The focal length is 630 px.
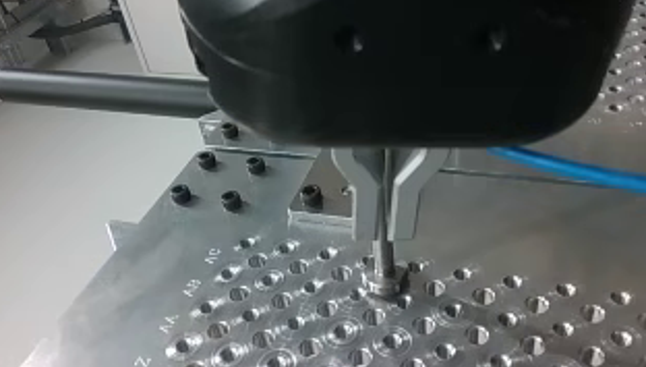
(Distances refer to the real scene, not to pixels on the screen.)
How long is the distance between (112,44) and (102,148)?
2.014 ft

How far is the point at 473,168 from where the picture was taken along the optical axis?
12.49 inches

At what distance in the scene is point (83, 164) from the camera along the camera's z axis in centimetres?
171.6

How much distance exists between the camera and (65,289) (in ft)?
4.47

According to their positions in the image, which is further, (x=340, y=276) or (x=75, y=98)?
(x=75, y=98)

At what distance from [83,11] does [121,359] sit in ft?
7.38

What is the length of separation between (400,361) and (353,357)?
0.02m

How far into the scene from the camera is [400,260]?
274mm

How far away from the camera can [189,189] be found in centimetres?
33.6

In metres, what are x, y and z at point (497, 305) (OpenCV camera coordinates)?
(0.069, 0.048, 0.247)

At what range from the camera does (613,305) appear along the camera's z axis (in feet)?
0.79

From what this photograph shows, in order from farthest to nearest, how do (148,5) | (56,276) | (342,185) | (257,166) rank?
(148,5) → (56,276) → (257,166) → (342,185)

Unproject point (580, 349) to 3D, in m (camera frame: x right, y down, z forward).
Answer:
(0.094, 0.060, 0.226)

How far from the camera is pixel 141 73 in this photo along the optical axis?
6.595 ft

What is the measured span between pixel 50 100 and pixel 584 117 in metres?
0.42

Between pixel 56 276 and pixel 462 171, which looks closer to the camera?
pixel 462 171

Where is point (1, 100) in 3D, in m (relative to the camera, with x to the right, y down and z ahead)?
(-0.278, -0.071, 0.553)

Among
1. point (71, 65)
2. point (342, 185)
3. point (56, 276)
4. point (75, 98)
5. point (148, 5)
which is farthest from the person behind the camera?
point (71, 65)

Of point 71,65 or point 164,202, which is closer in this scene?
point 164,202

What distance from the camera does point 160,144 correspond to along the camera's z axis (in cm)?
174.4

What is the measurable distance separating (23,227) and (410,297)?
1499 millimetres

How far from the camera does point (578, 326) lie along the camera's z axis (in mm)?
234

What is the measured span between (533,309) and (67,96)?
0.43 metres
